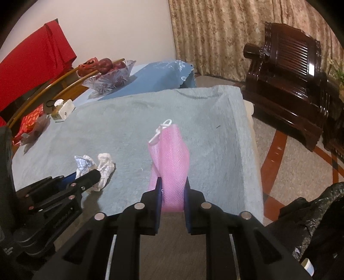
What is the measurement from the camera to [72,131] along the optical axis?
1.058 ft

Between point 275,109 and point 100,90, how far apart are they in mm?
1163

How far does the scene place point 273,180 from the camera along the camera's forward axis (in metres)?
0.597

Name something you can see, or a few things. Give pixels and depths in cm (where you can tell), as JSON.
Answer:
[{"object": "pink face mask", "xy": [170, 159], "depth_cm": 11.2}, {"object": "black trash bag", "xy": [318, 218]}]

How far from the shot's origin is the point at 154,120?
25.2 cm

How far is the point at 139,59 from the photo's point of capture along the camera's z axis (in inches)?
64.51

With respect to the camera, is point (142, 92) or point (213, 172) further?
point (142, 92)

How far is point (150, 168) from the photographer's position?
0.181 metres

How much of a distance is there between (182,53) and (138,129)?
235.7 cm

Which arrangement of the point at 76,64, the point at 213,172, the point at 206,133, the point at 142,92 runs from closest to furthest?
1. the point at 213,172
2. the point at 206,133
3. the point at 142,92
4. the point at 76,64

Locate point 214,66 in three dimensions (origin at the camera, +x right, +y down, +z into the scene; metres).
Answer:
(0.669, -1.265, 1.728)

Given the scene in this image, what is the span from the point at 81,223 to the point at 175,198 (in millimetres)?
148

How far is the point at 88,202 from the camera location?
0.155m

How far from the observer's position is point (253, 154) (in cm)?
14.5

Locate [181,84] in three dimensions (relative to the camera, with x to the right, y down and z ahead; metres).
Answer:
(0.053, -0.362, 0.706)

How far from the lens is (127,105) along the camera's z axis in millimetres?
308

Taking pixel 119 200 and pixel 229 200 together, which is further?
pixel 119 200

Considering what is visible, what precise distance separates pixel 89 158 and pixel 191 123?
172 mm
